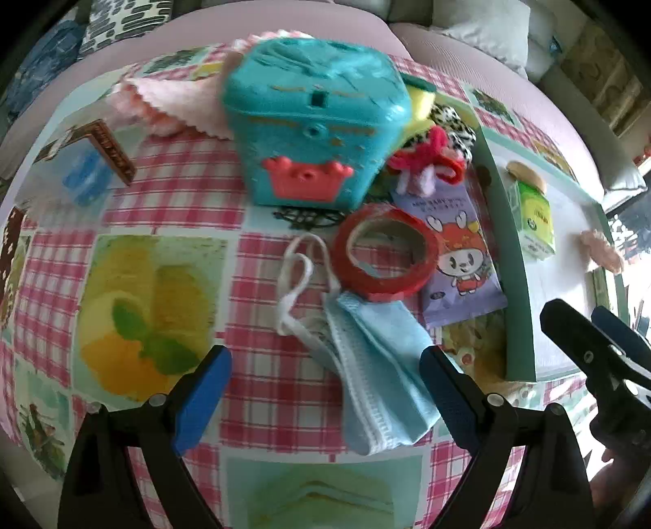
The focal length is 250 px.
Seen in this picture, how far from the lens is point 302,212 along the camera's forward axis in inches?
5.91

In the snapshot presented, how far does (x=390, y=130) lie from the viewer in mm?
84

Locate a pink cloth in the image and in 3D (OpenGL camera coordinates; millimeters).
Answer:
(171,101), at (-125, 146, -136)

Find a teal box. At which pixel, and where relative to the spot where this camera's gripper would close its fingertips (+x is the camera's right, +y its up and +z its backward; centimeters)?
[313,122], offset (-0.4, 9.2, 5.2)

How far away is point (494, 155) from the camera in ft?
0.64

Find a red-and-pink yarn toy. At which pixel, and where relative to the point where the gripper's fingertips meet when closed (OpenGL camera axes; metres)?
[427, 162], offset (0.062, 0.106, 0.000)

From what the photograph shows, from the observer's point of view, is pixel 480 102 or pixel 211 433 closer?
pixel 211 433

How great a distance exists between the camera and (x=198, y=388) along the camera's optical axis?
0.250 ft

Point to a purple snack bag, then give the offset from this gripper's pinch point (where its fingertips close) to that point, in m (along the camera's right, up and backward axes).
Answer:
[459,260], offset (0.081, 0.046, -0.004)

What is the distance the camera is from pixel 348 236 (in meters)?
0.13

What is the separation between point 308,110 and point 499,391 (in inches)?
7.76

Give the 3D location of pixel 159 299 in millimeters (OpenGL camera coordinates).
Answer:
(-96, -11, -123)

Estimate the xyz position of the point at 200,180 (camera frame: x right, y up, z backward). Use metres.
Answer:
(-0.085, 0.069, -0.148)

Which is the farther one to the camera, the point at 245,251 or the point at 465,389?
the point at 245,251

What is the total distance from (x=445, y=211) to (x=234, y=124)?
5.18 inches

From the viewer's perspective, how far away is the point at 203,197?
0.14 m

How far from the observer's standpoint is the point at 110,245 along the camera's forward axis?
126mm

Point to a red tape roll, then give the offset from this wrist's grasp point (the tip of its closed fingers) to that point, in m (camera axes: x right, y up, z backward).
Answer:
(384, 254), offset (0.036, 0.050, -0.017)

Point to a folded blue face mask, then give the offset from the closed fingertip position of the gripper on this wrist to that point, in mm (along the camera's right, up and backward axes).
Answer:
(378, 366), offset (26, -7, 17)

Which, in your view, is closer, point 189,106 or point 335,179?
point 335,179

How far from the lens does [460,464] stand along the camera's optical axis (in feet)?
0.36

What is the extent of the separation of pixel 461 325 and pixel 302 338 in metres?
0.10

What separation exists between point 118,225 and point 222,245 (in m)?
0.09
